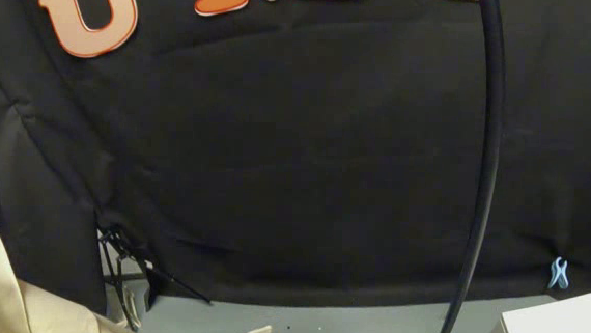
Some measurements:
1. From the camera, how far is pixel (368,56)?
The z-distance from the camera to pixel (368,56) is 70.1 centimetres.
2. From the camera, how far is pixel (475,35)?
The z-distance from the camera to pixel (475,35) is 64.9 centimetres.
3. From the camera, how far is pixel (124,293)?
The z-distance from the camera to pixel (124,293) is 114.5 centimetres.
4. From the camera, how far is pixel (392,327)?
The z-distance from the camera to pixel (392,327) is 101.0 centimetres.
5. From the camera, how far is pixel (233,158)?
The z-distance from the camera to pixel (233,158) is 84.2 centimetres.
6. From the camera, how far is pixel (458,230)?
The z-distance from the camera to pixel (458,230) is 91.8 centimetres.
